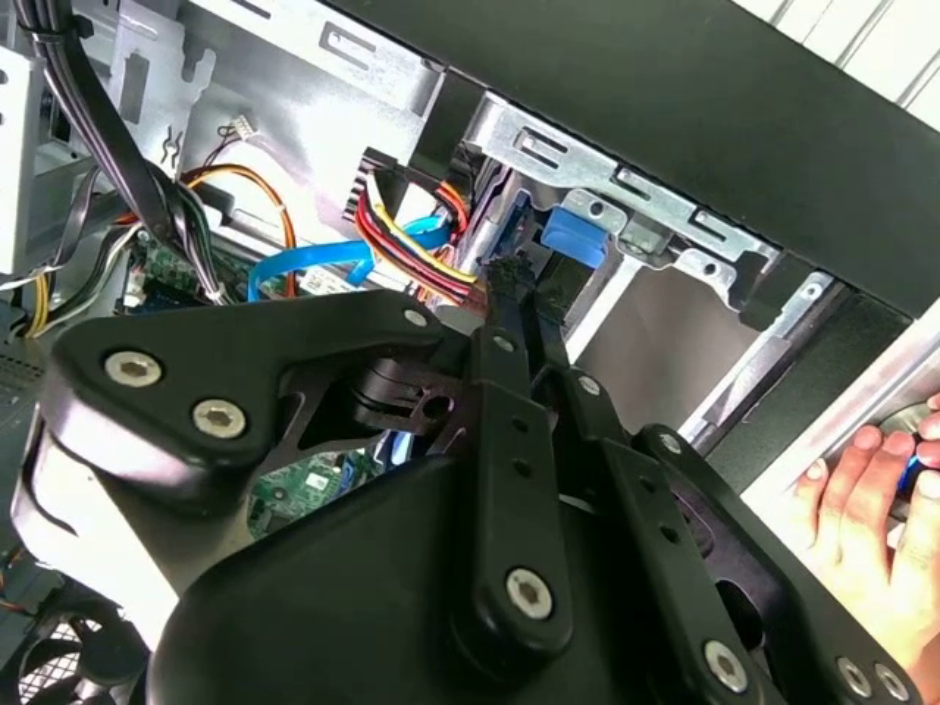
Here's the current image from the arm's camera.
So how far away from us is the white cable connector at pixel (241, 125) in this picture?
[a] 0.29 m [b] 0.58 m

a

